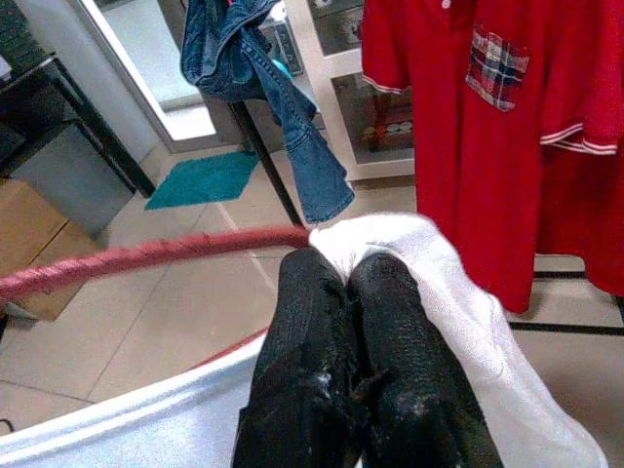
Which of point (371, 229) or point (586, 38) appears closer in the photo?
point (371, 229)

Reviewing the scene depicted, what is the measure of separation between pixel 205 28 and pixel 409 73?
32.3cm

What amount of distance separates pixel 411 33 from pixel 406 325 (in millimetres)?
595

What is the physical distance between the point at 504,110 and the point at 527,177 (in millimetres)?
100

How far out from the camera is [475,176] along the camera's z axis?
0.604 metres

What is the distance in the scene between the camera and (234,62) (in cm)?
48.1

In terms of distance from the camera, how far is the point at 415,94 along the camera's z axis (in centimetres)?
62.0

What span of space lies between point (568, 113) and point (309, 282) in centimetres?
47.1

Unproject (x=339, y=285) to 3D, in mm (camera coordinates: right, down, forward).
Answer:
(5, 11, 77)

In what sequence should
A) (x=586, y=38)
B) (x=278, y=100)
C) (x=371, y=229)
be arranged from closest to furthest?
(x=371, y=229)
(x=586, y=38)
(x=278, y=100)

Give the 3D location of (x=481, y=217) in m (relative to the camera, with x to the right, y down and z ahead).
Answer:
(0.273, -0.020, 0.640)

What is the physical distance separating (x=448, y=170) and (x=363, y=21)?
289 mm

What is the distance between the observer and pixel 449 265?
4.26 inches

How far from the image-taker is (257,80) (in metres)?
0.505

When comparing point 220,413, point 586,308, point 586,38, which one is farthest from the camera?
point 586,308

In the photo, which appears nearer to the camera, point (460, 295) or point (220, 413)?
point (460, 295)

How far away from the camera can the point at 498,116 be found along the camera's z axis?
1.690 feet

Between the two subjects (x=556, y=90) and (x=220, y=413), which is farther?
(x=556, y=90)

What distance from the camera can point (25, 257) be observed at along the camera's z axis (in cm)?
138.1

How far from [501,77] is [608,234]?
311 millimetres

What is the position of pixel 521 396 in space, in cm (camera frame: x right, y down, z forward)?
(5.8, 4.7, 11.0)

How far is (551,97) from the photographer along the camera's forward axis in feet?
1.425

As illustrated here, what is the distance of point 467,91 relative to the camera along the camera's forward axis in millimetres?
542
